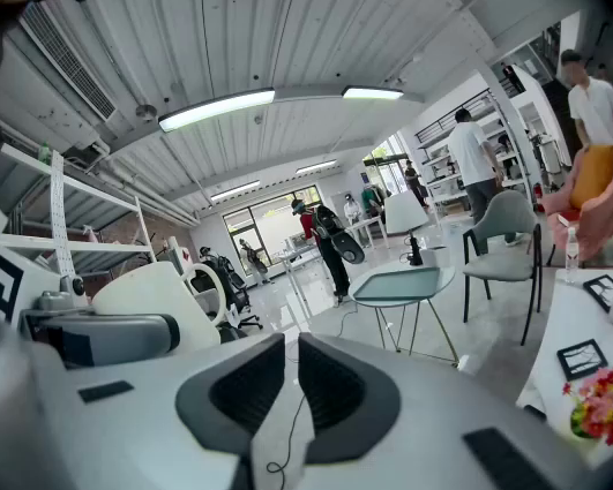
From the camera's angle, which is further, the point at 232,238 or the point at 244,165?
the point at 232,238

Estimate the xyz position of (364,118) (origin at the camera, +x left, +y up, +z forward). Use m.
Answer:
(-1.267, 2.674, 3.170)

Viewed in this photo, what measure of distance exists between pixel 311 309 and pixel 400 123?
4686mm

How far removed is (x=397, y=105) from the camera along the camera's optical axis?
9.546ft

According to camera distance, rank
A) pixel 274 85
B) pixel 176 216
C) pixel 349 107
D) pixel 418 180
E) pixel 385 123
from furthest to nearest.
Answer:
pixel 418 180 > pixel 385 123 > pixel 176 216 > pixel 349 107 > pixel 274 85

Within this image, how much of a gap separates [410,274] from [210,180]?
3865 millimetres

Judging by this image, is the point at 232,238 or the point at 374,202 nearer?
the point at 232,238

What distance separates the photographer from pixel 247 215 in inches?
172.27

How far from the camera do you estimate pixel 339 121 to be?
307.5 centimetres

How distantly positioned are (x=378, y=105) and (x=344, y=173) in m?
2.249

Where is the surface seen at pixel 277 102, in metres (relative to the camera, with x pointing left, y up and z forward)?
(0.319, 1.774, 1.781)

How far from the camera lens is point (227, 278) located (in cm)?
202.7

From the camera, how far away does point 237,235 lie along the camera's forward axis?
170.32 inches

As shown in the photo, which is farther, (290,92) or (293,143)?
(293,143)

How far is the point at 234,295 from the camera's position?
2057 millimetres

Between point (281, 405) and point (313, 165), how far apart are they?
4.488 m

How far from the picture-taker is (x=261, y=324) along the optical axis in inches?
89.38

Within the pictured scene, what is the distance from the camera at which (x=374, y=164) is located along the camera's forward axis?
4.920 meters

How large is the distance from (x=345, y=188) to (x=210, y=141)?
375.7 cm

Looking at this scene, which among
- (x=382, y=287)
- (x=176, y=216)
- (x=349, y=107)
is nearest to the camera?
(x=382, y=287)

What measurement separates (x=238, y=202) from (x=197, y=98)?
10.012 feet

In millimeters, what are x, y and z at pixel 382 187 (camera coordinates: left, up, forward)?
(-2339, 1752, 5025)

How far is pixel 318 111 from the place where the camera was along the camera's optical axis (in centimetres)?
253.0
